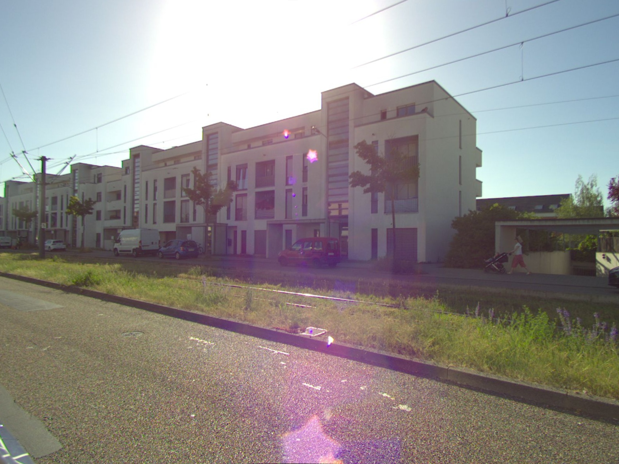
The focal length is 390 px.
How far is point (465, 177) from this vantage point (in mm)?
32832

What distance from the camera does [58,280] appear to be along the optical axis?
1203cm

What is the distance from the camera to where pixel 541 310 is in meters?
8.59

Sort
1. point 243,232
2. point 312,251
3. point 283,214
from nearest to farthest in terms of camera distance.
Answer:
point 312,251, point 283,214, point 243,232

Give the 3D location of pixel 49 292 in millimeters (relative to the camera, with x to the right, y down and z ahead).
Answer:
(-7057, 1583, 10218)

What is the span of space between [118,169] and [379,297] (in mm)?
59280

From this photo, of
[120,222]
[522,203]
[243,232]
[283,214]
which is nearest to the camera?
[283,214]

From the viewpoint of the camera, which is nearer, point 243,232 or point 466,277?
point 466,277

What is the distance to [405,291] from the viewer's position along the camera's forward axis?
1150 cm

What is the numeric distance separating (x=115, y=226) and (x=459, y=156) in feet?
154

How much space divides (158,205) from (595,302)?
145 ft

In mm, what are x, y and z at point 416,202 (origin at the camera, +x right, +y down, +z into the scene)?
(7214, -1909, 26314)

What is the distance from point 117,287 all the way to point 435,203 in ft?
73.8

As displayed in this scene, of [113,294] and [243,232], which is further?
[243,232]

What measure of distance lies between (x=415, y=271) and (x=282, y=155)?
60.8 ft

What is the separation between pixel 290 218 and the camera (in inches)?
1302

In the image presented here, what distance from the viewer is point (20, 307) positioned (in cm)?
798

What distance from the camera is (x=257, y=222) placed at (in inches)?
1389

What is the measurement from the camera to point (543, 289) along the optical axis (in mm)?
12648

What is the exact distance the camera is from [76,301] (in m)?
8.65

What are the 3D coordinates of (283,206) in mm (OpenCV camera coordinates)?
(-2286, -2141, 33443)

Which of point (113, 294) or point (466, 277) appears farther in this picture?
point (466, 277)

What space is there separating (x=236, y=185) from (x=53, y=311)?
100ft
